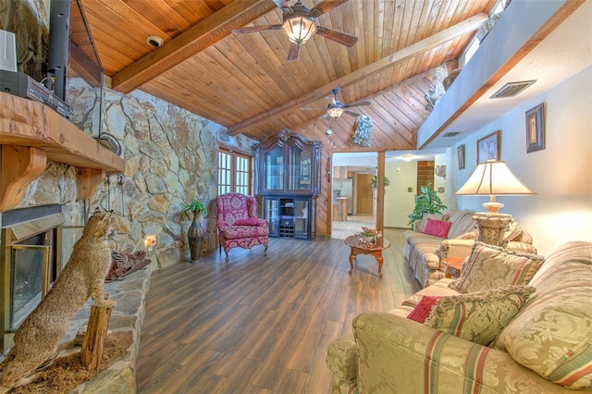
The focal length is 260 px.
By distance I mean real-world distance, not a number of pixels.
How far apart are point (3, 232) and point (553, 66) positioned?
3595 mm

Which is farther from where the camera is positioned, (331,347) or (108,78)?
(108,78)

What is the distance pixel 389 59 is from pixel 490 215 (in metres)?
3.14

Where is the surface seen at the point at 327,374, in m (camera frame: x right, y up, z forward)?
(0.20, -1.10, 1.60)

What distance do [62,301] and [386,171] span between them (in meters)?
7.91

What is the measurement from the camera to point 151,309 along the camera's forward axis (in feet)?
7.87

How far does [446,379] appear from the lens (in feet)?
2.63

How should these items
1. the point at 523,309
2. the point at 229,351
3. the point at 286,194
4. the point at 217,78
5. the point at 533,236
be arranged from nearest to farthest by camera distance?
the point at 523,309
the point at 229,351
the point at 533,236
the point at 217,78
the point at 286,194

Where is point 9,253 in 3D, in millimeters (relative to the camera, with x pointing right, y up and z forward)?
(-1498, -298, 1345)

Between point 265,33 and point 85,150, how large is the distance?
2.27 metres

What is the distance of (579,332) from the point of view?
0.67m

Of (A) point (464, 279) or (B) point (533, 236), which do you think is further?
(B) point (533, 236)

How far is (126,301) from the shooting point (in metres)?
1.95

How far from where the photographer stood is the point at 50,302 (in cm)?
120

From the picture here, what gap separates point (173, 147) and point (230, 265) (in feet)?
6.39

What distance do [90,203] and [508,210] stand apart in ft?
15.4

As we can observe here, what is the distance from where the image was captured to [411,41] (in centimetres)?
391

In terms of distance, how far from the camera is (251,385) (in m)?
1.50

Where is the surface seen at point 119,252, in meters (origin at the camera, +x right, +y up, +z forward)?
(-2.01, -0.63, 2.94)

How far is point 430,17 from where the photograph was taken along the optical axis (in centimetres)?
341

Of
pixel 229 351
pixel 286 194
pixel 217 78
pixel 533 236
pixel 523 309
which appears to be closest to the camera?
pixel 523 309

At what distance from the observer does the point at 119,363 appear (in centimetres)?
133

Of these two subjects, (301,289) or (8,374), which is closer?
(8,374)
